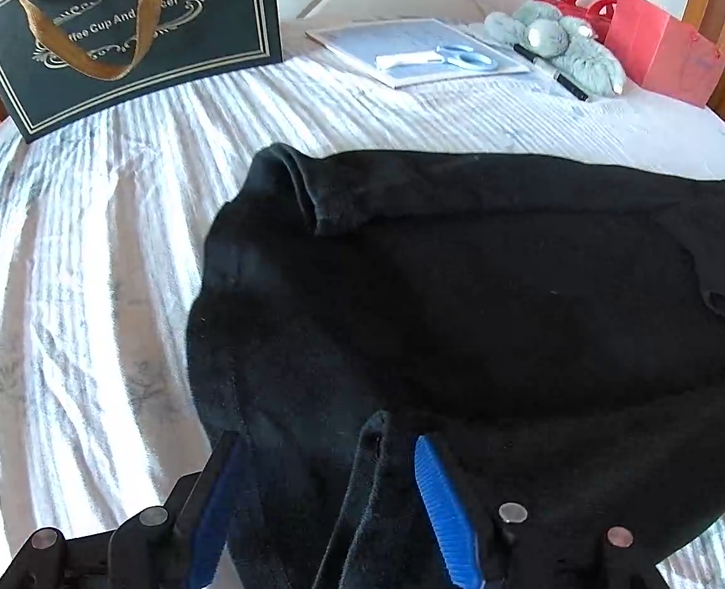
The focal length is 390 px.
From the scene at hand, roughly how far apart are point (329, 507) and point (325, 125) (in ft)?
0.806

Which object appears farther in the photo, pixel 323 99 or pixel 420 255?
pixel 323 99

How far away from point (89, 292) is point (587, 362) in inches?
10.60

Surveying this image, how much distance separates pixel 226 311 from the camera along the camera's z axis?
15.4 centimetres

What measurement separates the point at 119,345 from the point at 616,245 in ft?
0.972

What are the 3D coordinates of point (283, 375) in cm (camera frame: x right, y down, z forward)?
(-3.0, 3.0, 14.2)

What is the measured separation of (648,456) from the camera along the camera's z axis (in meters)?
0.128

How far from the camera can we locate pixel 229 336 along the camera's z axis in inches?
5.84

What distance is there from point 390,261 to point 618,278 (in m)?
0.143

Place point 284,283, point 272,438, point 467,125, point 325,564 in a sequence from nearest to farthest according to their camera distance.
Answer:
1. point 325,564
2. point 272,438
3. point 284,283
4. point 467,125

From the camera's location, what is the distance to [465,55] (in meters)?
0.344

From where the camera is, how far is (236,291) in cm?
16.0

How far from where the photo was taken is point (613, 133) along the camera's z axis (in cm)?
31.4

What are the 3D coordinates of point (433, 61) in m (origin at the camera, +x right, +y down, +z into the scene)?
(0.074, -0.233, 0.334)

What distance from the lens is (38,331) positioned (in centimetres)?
16.8

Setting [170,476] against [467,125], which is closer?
[170,476]

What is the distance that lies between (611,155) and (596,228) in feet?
0.445

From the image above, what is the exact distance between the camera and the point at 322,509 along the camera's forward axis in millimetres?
126

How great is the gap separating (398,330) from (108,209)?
8.10 inches

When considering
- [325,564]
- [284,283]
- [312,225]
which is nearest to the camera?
[325,564]

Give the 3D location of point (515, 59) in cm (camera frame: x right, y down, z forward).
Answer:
(18.5, -28.4, 37.8)

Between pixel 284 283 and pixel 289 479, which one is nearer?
pixel 289 479

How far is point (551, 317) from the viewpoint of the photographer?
7.07 inches
